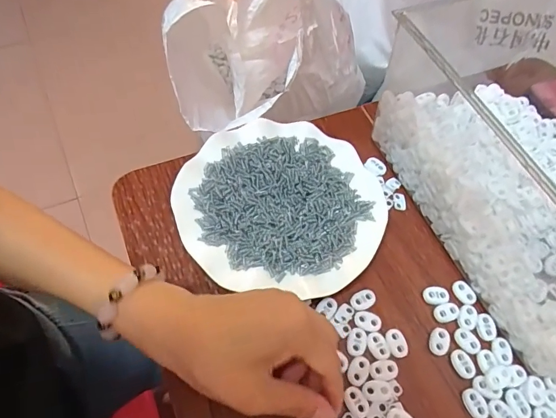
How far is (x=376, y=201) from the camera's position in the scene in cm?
38.4

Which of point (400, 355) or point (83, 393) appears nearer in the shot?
point (400, 355)

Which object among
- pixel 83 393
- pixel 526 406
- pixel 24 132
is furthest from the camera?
pixel 24 132

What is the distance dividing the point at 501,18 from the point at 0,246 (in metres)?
0.730

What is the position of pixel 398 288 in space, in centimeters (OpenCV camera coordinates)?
(10.8, 7.1, 36.4)

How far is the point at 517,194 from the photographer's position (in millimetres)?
384

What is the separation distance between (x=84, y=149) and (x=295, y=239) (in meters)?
1.787

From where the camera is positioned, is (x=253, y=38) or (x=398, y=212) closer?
(x=398, y=212)

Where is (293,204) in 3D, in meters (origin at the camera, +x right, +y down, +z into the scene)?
(0.014, -0.004, 0.379)

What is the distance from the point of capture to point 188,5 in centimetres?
46.2

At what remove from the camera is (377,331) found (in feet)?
1.110

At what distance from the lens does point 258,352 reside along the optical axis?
244mm

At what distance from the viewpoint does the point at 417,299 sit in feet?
1.181

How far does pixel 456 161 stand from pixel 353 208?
0.105 meters

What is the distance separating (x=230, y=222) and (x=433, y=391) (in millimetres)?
215

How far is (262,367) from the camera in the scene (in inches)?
9.68

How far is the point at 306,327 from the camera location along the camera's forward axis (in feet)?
0.820

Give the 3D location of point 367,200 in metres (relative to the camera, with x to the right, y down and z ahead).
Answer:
(0.084, -0.008, 0.383)

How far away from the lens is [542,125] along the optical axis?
42.7 cm

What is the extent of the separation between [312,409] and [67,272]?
183 millimetres

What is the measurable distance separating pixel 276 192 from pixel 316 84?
0.289 m

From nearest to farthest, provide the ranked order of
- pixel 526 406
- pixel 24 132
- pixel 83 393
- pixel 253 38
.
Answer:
pixel 526 406 < pixel 83 393 < pixel 253 38 < pixel 24 132

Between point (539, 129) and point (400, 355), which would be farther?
point (539, 129)
